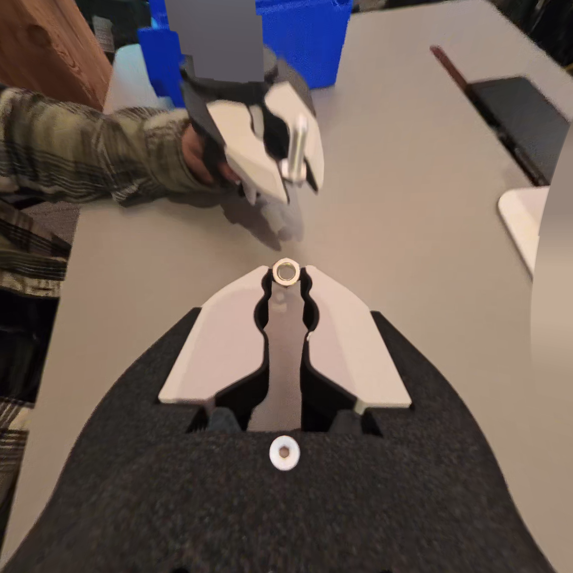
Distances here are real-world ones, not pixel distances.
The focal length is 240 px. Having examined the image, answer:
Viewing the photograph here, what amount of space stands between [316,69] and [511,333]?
17.43 inches

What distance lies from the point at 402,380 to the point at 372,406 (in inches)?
0.53

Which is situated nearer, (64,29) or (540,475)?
(540,475)

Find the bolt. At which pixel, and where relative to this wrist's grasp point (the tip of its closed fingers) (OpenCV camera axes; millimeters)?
[298,146], offset (7, -73, -3)

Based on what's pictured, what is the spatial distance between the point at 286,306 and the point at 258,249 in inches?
3.08

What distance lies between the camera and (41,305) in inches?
11.62

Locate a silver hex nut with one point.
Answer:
(286, 272)

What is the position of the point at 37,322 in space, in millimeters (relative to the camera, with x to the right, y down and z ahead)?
(-300, 44, 290)

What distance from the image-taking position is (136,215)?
0.311 metres

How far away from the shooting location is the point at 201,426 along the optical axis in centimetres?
6.2

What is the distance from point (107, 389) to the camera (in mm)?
229

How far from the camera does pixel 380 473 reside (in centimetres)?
4.7

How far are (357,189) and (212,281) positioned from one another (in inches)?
8.63

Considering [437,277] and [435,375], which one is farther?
[437,277]

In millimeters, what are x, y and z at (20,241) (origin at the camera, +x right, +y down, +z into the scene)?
(-337, -57, 305)

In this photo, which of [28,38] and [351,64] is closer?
[351,64]

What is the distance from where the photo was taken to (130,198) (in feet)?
1.028

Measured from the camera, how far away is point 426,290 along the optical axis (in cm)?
25.6

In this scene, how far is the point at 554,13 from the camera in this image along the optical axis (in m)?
1.549
